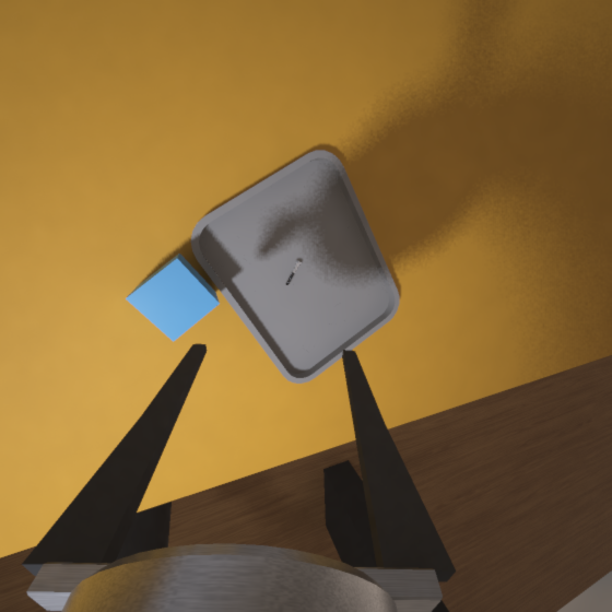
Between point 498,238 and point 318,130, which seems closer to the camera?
point 318,130

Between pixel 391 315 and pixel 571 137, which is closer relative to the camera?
pixel 391 315

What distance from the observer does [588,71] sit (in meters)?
0.312

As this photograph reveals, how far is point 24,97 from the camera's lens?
166mm

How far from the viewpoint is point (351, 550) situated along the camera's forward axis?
131.6 centimetres

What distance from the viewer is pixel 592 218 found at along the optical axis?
37.7cm

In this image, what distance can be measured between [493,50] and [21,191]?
393 millimetres

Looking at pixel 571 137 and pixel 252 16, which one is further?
pixel 571 137

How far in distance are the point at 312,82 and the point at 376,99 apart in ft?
0.188

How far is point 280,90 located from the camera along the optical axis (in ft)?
0.694

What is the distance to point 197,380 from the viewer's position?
0.244 m

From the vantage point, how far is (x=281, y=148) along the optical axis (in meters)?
0.222

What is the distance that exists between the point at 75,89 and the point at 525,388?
2.588 metres

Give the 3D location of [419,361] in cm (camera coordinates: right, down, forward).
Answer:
(12.9, 6.3, 33.0)

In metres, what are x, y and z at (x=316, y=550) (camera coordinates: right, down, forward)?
(0.060, 1.416, 1.676)

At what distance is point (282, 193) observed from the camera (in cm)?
22.8

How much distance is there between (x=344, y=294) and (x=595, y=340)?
1.517 feet
